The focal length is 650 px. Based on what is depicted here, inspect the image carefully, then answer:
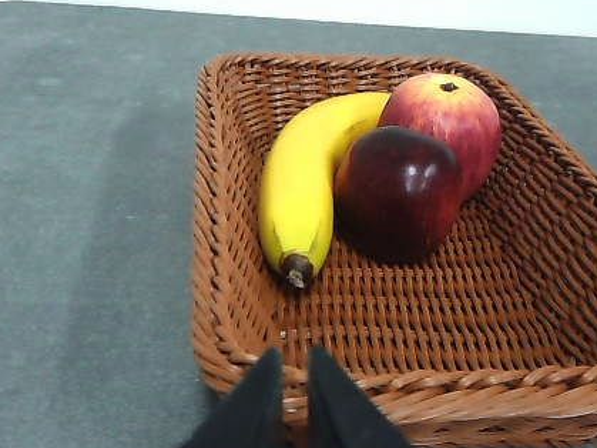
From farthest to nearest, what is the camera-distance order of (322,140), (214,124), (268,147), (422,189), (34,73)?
1. (34,73)
2. (268,147)
3. (322,140)
4. (214,124)
5. (422,189)

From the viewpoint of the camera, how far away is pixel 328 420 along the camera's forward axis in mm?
94

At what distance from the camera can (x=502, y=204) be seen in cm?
36.3

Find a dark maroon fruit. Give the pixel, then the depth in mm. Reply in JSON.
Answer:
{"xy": [399, 193], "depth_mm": 303}

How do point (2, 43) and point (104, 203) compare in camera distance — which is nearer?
point (104, 203)

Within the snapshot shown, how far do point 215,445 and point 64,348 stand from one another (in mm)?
218

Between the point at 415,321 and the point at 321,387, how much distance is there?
0.203m

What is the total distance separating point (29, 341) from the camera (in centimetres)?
28.6

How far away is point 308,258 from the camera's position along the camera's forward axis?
286 millimetres

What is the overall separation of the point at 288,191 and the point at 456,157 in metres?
0.095

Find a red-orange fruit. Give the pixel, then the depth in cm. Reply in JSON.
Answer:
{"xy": [445, 117], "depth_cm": 34.3}

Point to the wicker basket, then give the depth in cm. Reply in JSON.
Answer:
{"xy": [570, 297], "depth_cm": 29.7}

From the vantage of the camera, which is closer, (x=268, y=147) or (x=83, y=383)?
(x=83, y=383)

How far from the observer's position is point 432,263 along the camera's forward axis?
0.337 metres

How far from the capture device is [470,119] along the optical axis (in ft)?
1.136

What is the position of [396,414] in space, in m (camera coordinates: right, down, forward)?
(0.029, 0.056, 0.192)

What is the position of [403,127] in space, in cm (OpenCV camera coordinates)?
(5.3, -4.9, 32.6)

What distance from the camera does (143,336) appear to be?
0.963 ft

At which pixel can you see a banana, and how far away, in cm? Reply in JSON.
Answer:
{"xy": [299, 189], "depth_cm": 31.3}

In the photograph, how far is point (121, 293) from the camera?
1.038 feet

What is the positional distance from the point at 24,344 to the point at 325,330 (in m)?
0.131
